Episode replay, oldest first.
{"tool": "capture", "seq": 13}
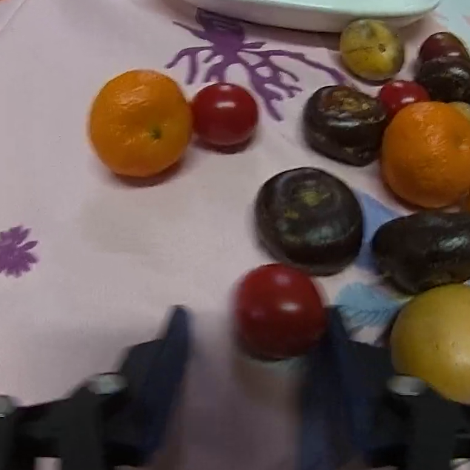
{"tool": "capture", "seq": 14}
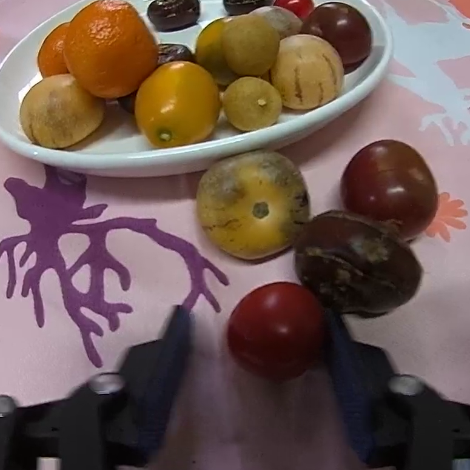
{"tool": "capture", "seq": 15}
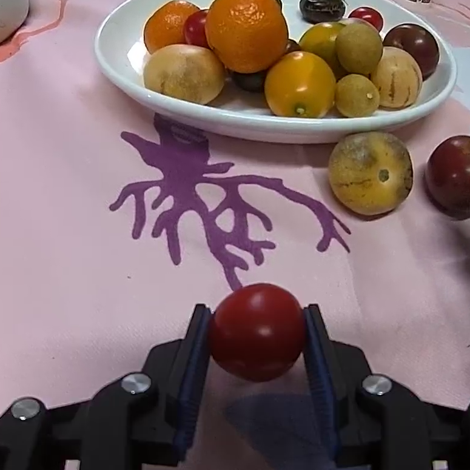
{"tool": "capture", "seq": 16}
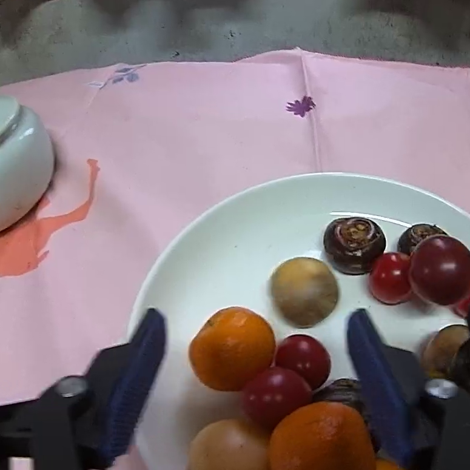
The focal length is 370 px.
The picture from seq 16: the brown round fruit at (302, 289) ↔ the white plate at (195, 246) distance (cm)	7
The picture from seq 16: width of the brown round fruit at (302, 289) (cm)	4
